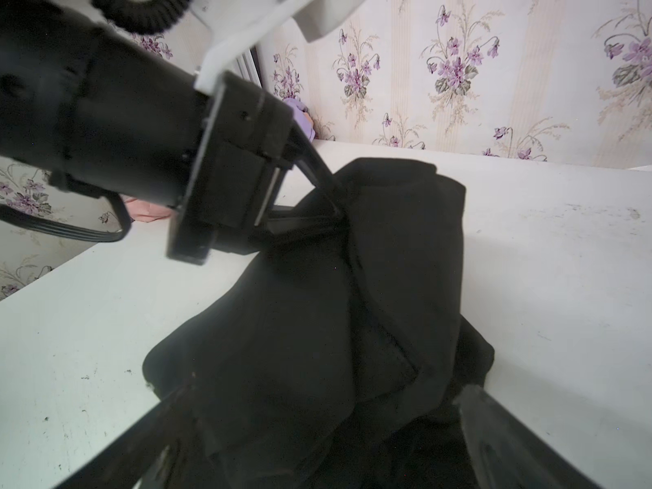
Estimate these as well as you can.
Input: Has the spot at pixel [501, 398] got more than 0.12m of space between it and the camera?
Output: Yes
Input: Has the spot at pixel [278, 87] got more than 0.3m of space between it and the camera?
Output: Yes
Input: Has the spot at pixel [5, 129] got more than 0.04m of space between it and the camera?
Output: Yes
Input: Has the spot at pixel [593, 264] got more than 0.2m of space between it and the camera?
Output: Yes
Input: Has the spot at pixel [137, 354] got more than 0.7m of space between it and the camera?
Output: No
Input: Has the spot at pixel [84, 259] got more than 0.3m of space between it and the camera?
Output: Yes
